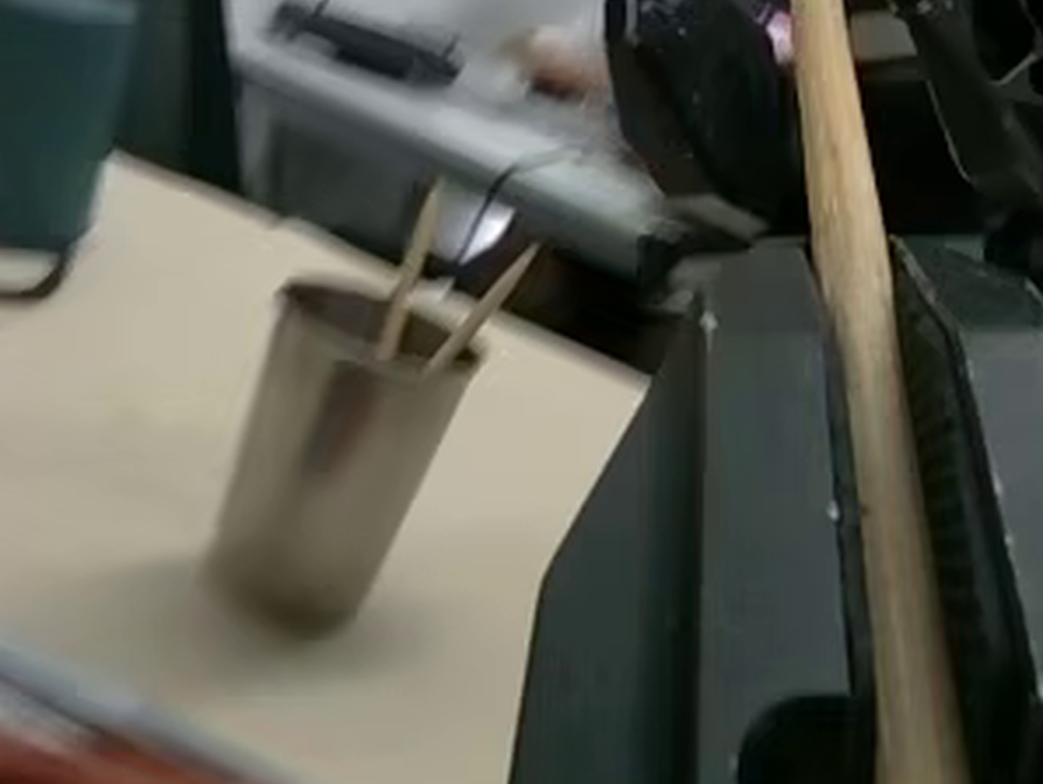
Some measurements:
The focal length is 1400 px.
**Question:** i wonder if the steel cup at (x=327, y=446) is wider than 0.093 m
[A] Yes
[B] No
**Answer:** B

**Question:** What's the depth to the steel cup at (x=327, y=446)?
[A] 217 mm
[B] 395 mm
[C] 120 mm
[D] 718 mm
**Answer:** B

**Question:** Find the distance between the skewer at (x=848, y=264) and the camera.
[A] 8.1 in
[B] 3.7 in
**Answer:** B

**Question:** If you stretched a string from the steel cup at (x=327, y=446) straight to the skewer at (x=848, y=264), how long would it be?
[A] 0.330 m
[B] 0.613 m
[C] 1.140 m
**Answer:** A

